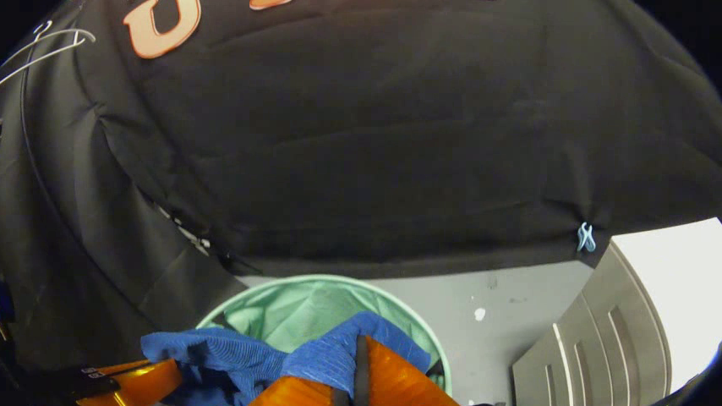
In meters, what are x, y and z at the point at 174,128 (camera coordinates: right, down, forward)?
(-0.567, -0.277, 0.664)

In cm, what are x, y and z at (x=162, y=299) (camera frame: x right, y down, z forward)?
(-68.6, 36.3, 69.3)

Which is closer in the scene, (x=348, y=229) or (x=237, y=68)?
(x=237, y=68)

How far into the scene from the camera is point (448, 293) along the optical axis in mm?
855

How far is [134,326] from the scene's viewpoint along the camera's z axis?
49.6 cm

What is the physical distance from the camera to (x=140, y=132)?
66.3cm

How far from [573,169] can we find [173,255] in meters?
1.42

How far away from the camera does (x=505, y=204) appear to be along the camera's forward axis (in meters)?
0.79

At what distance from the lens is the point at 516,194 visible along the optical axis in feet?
2.54

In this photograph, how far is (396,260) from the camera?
945 mm

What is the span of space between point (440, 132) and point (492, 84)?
21.9 cm

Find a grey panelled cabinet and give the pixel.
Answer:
(589, 374)

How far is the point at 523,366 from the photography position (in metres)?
0.43

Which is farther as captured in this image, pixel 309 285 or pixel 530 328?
pixel 530 328

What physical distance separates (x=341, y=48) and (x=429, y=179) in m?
0.47

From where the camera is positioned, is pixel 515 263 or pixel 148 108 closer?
pixel 148 108

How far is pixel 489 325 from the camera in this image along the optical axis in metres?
0.70

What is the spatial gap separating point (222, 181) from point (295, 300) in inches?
22.14

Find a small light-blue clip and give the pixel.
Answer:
(586, 237)
